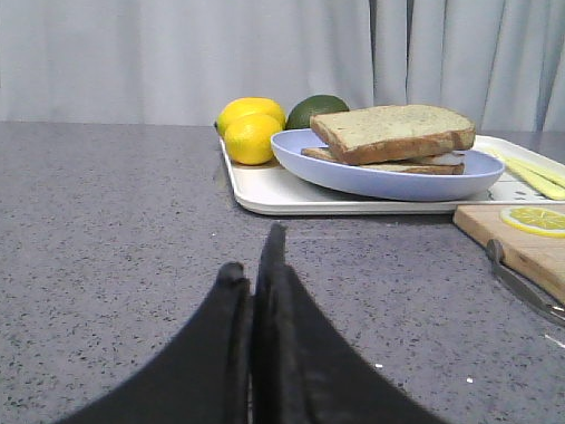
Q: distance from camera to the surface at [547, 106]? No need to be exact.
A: 88 cm
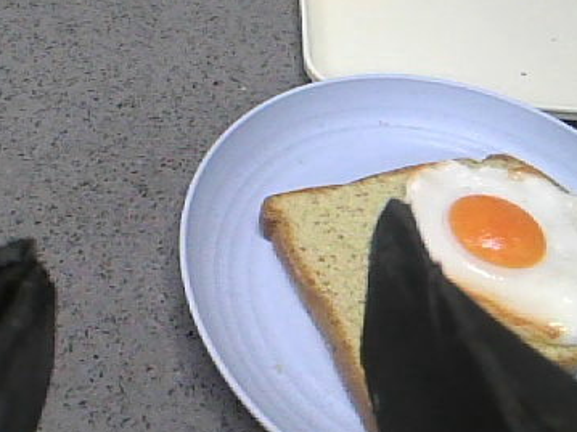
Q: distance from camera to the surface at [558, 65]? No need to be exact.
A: 48 cm
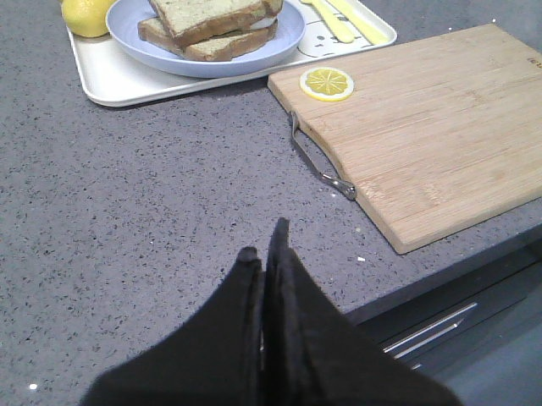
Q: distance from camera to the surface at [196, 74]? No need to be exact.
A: 42 cm
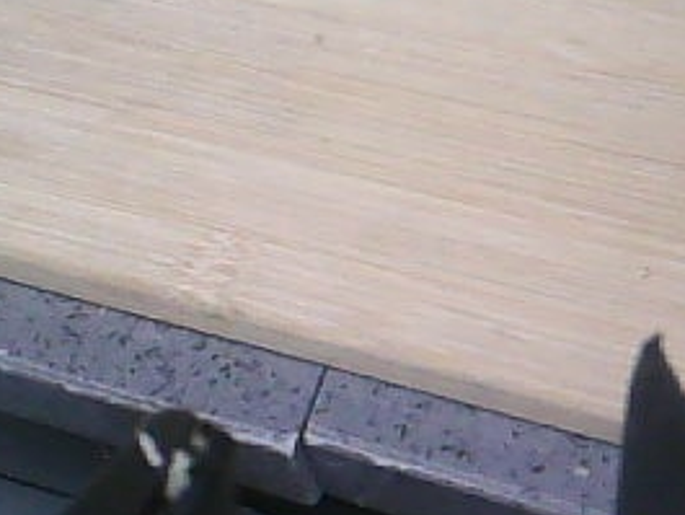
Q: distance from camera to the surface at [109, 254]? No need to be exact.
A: 30 cm
